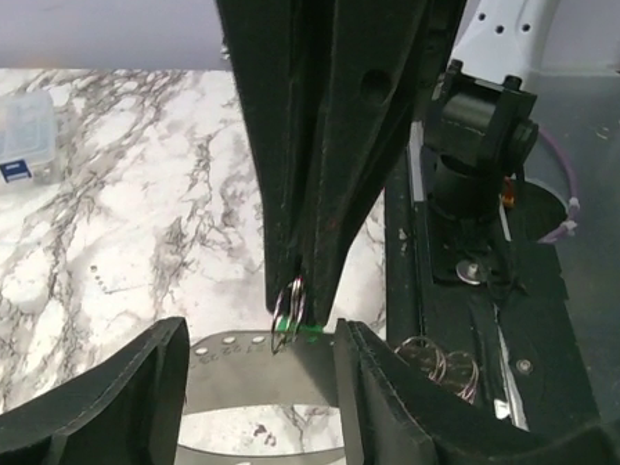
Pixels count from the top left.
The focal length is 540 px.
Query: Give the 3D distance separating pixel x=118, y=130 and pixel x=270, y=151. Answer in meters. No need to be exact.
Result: about 0.57 m
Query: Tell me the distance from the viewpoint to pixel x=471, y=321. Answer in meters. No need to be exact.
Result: about 0.46 m
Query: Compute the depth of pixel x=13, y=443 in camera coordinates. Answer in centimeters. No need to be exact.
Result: about 6 cm
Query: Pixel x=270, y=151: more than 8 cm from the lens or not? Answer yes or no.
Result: yes
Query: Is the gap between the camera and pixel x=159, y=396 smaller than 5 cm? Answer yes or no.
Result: no
